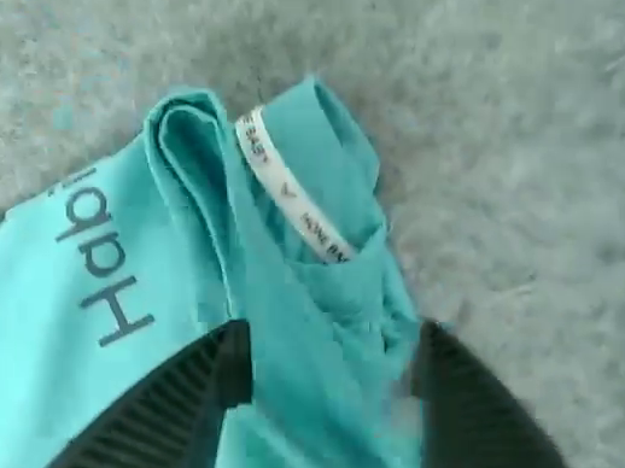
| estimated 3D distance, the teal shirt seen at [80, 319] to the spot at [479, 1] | 180 mm |
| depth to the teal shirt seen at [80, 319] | 180 mm |
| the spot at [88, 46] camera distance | 190 mm |
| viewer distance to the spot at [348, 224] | 186 mm |
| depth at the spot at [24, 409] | 169 mm |
